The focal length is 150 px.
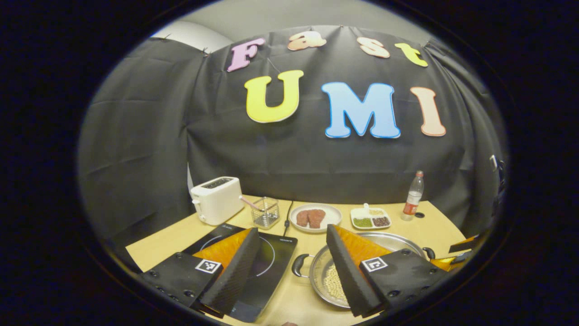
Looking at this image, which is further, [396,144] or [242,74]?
[242,74]

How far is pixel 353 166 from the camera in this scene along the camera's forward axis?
24.74 inches

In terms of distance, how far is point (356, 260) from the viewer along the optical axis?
0.07 metres

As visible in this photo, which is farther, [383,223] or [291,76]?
[291,76]

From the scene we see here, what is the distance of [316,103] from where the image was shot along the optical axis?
64.8 centimetres

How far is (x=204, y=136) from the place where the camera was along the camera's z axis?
2.730 ft

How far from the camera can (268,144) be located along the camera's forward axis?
2.436ft

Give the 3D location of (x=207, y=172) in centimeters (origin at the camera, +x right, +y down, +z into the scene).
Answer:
(-55.8, 6.0, 88.0)

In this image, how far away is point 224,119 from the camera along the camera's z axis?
0.79 m

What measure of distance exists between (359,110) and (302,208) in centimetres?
59.1

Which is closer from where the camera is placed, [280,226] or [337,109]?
[280,226]

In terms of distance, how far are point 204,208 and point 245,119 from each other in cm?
56.1

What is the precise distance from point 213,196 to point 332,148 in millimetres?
570

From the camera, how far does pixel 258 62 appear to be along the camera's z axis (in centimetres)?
69.8

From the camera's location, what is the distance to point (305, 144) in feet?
2.27

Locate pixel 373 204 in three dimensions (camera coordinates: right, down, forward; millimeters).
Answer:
(423, 226, 610)

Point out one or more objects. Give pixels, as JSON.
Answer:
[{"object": "pot", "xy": [332, 276]}]

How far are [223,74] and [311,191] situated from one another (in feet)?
3.56
